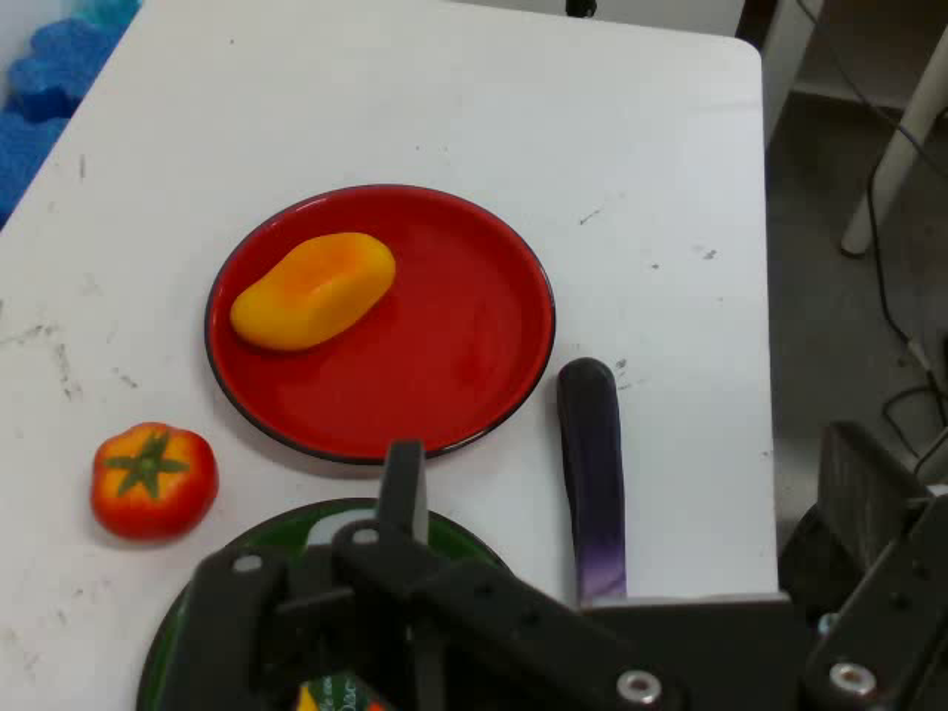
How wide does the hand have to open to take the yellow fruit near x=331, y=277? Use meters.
0.065 meters
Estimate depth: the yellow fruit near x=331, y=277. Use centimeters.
60.9 centimeters
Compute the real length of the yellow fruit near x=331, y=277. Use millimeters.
112 millimeters
